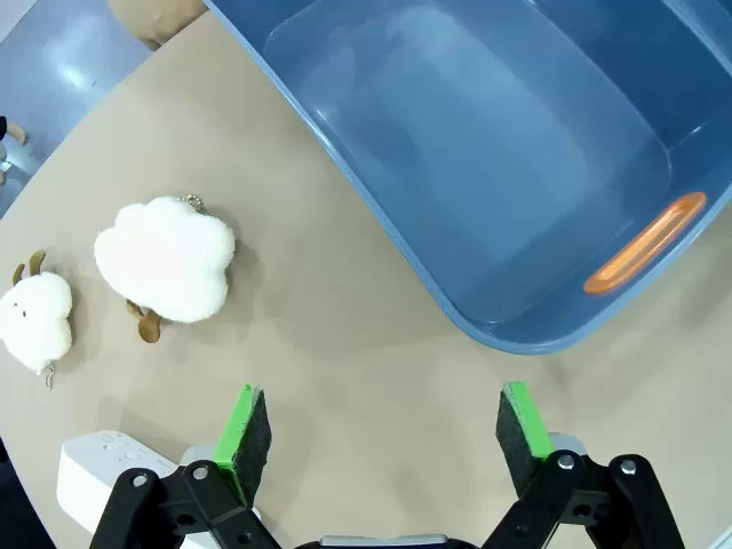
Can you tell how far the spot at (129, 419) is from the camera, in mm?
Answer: 256
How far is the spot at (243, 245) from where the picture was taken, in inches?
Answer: 10.1
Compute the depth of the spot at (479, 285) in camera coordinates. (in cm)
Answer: 22.7
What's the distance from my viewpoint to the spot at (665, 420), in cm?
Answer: 20.5
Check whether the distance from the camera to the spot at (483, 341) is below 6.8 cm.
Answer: no
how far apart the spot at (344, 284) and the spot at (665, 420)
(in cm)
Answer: 22.4
